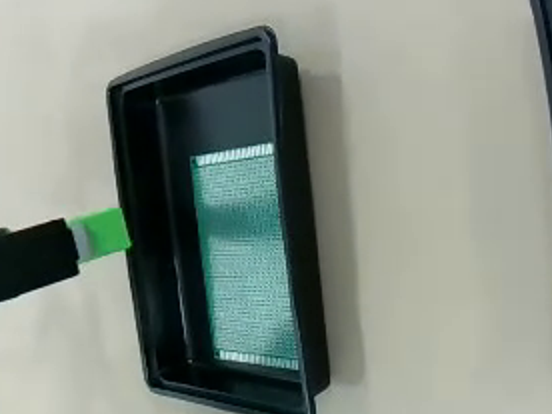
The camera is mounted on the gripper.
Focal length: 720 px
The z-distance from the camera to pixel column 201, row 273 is 42 centimeters.
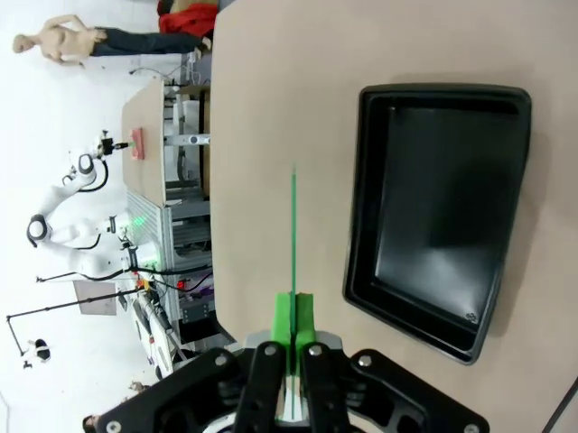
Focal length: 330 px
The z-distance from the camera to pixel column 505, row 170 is 18 centimeters.
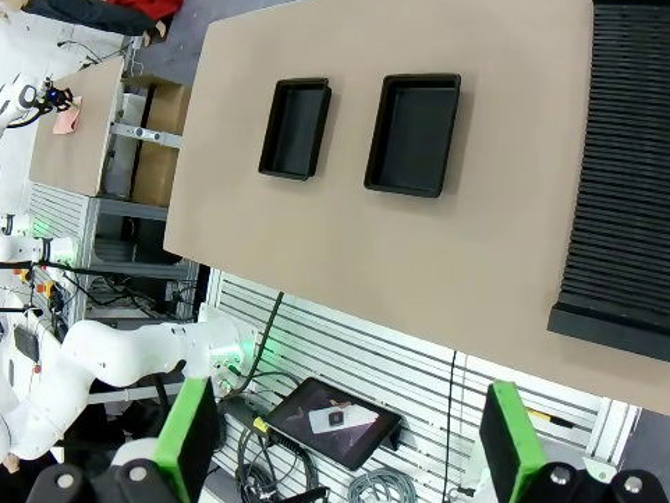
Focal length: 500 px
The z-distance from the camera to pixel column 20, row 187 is 306 centimeters.
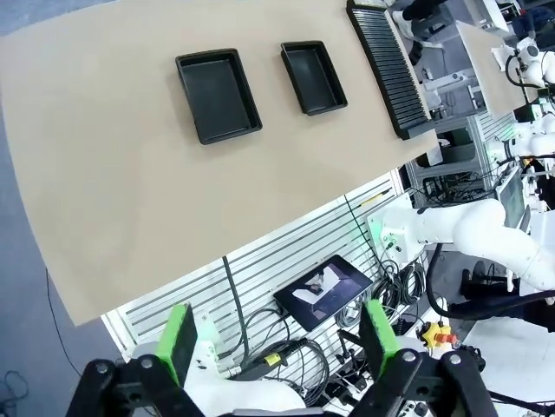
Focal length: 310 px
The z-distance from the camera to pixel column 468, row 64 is 312 centimeters.
